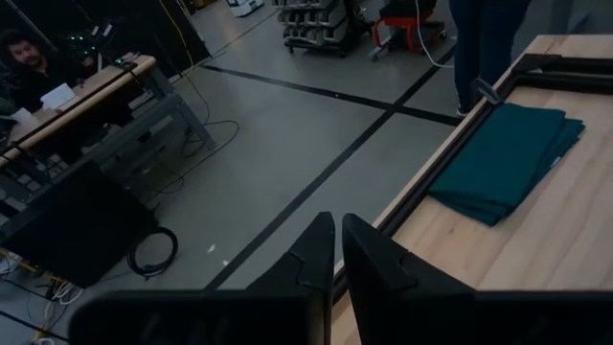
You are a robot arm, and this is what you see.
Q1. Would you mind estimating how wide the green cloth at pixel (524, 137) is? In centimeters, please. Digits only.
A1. 13.5

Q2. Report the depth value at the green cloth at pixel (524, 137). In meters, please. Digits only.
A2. 0.500

